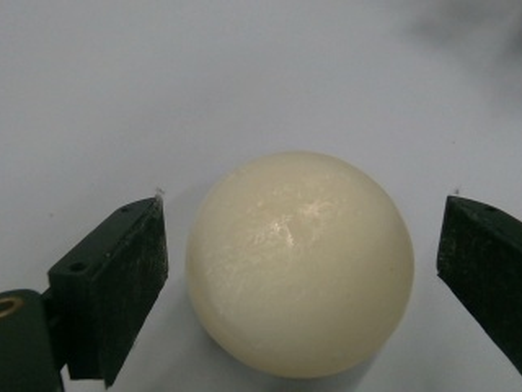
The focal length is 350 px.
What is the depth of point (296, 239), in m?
0.10
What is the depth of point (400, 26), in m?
0.20
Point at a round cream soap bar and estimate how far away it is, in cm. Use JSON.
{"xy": [300, 249], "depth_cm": 9.4}
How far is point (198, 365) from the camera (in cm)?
11.1
